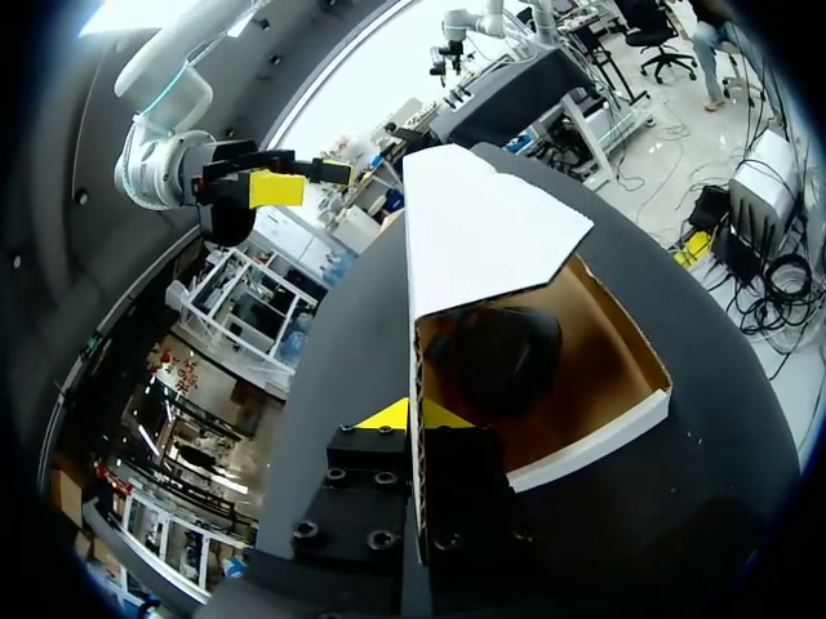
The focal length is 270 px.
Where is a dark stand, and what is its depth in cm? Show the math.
Position in the image: (497, 355)
Endpoints: (460, 395), (543, 312)
Size in the image = √((543 - 460)² + (395 - 312)²) = 117 px
Physical size ≈ 8.0 cm
Depth = focal length × physical size / size in the image = 270 × 8.0 / 117 = 18.5 cm
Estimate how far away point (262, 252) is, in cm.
366.2
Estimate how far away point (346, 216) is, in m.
3.782
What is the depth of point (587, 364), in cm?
13.4
